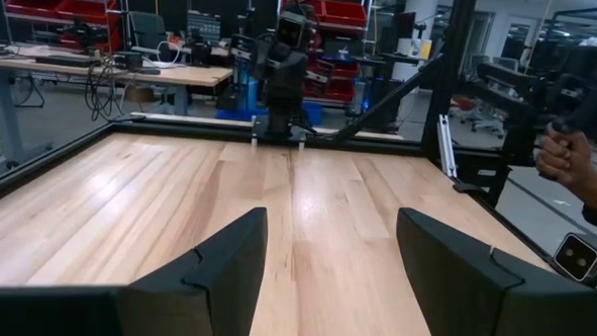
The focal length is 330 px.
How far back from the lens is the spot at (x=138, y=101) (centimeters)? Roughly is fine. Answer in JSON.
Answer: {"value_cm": 334}
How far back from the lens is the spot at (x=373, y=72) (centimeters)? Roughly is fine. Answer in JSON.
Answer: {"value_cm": 425}
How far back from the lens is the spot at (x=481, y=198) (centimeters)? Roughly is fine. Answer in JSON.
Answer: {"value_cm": 59}
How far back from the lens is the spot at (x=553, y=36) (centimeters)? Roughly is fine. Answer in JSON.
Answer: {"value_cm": 433}
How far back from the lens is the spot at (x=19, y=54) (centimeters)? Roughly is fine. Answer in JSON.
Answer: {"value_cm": 210}
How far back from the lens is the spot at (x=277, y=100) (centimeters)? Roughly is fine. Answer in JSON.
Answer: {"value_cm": 73}
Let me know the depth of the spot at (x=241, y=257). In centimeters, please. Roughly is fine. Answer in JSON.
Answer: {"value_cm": 8}
